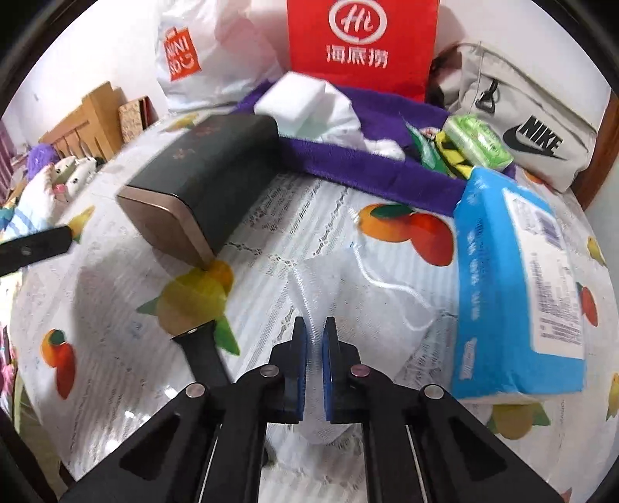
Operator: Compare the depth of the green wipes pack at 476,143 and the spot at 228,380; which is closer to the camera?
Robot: The spot at 228,380
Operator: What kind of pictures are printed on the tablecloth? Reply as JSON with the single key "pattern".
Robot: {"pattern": "fruit with green leaves"}
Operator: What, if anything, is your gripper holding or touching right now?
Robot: My gripper's fingers are at a thin, white, see-through pouch with a drawstring, and they seem to be touching it.
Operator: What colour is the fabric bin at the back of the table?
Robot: The fabric bin is purple.
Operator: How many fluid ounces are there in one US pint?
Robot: There are 16 US fluid ounces in one US pint.
